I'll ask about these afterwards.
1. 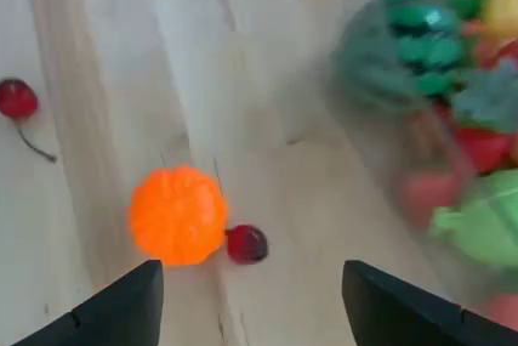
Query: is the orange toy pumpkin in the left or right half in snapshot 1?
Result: Left
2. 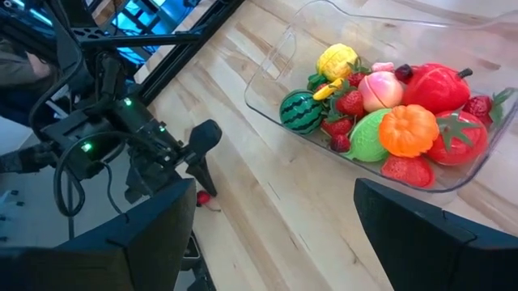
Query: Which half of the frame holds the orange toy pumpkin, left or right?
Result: Right
